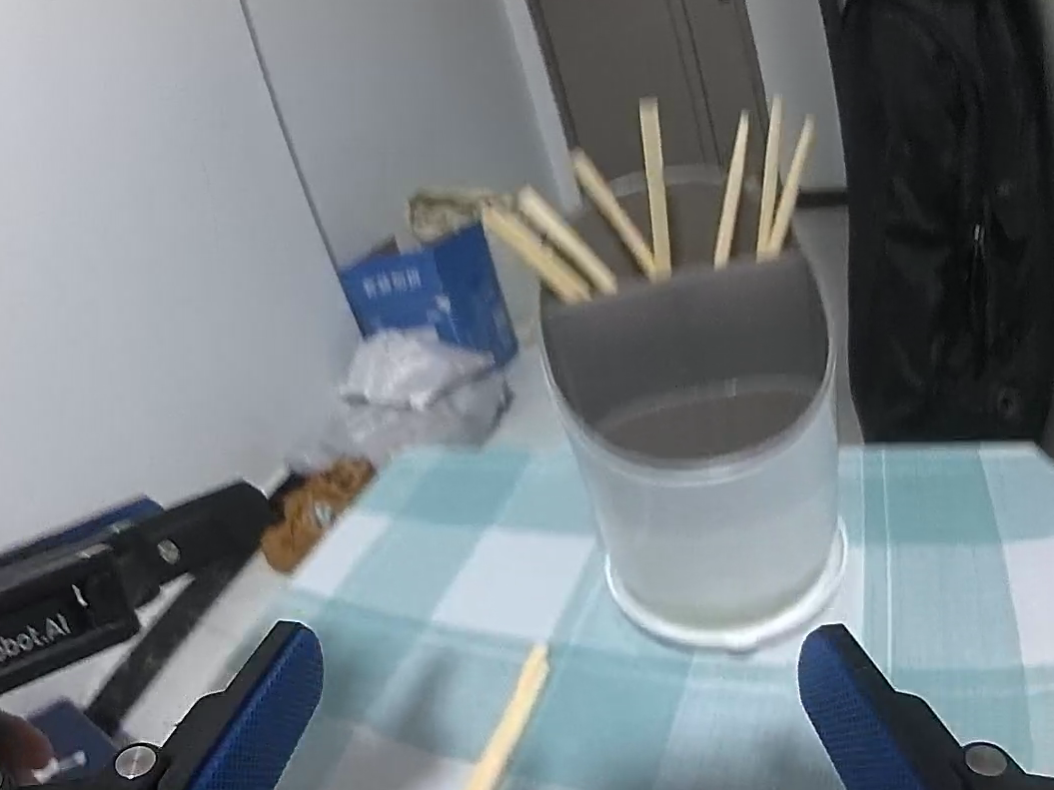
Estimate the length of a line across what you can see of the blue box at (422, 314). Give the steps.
Physical size ≈ 35.2 cm
Edges: (363, 333), (500, 291)
Apparent size = √((500 - 363)² + (333 - 291)²) = 143 px
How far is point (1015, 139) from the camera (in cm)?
27.4
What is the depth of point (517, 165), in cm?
216.3
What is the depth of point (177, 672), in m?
0.915
